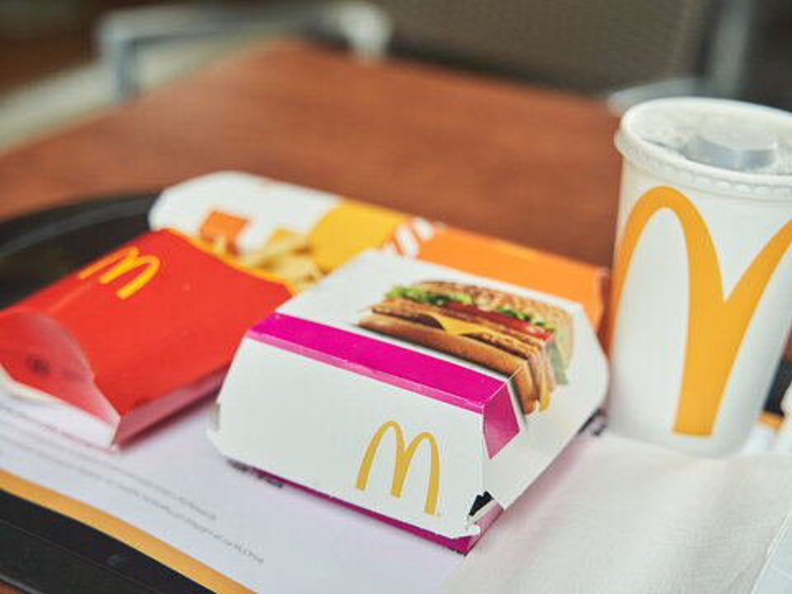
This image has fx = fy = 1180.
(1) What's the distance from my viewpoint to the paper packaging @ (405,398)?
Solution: Close to 42.1 cm.
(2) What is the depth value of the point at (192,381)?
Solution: Depth: 47.0 cm.
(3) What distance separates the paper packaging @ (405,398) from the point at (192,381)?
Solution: 9.9 cm or so.
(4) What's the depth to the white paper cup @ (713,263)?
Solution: Depth: 44.7 cm.
